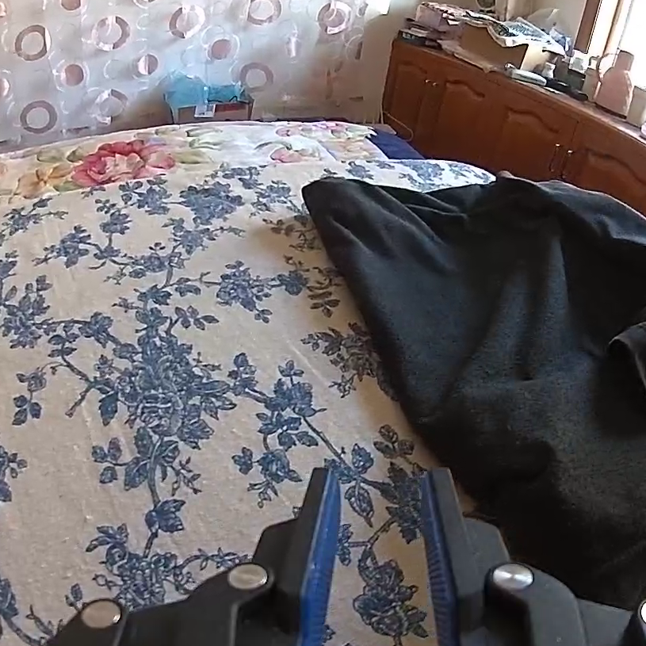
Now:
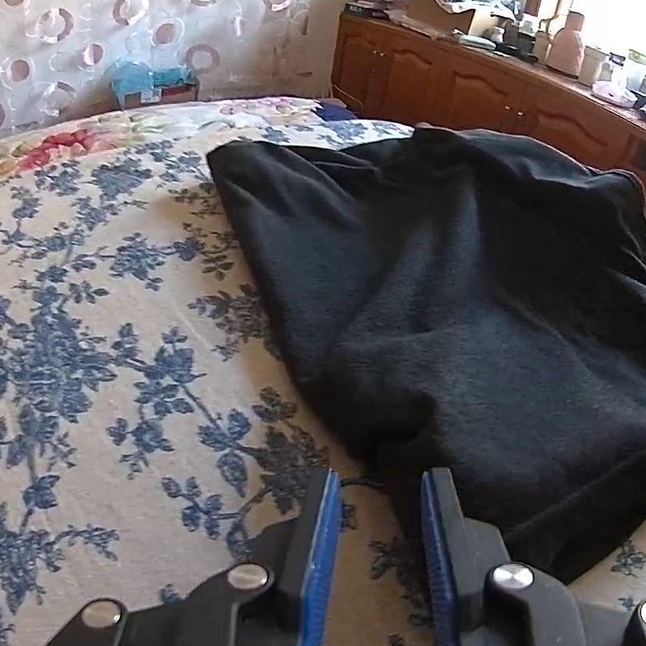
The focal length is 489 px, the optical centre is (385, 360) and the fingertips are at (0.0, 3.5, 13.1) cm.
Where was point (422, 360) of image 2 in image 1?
[534, 408]
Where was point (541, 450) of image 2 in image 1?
[631, 494]
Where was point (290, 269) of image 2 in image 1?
[399, 312]
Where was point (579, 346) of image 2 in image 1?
out of view
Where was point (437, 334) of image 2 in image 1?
[542, 382]
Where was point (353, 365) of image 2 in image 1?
[474, 411]
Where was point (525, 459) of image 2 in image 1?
[619, 501]
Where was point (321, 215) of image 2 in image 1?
[420, 259]
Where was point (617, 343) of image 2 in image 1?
out of view
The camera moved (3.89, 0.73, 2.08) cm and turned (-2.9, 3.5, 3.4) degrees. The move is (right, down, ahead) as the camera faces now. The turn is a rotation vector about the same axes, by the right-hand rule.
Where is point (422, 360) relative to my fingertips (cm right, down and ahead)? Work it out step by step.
In image 1: (534, 408)
Lens distortion: small
With the camera's turn undone = (534, 408) rotated by (2.9, -3.5, -3.4) degrees = (503, 375)
Shift in x = 503 - 422 = 81 px
Pixels from centre = 503 - 385 = 118 px
Depth = (focal length * move right - pixels from centre * move ahead) / shift = (489 * 3.89 - 118 * 2.08) / 81 = (1902.21 - 245.44) / 81 = 1656.77 / 81 = 20.5 cm
Right of the camera = (x - centre x) * depth / focal length = (422 - 385) * 20.5 / 489 = 1.6 cm
Down from the camera = (y - centre y) * depth / focal length = (360 - 360) * 20.5 / 489 = 0.0 cm
Offset = (right, down, depth) - fingertips = (1.6, 0.0, 20.5) - (0.0, 3.5, 13.1) = (1.6, -3.5, 7.4) cm
Between the fingers? no
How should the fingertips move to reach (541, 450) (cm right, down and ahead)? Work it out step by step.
In image 1: (631, 494)
Lens distortion: too large to triangulate
Depth by eye ~ 16.7 cm
Right of the camera ~ 5.6 cm
Down from the camera ~ 3.2 cm
Offset = (right, down, depth) - fingertips = (5.6, 3.2, 16.7) - (0.0, 3.5, 13.1) = (5.6, -0.3, 3.6) cm
Between the fingers? no
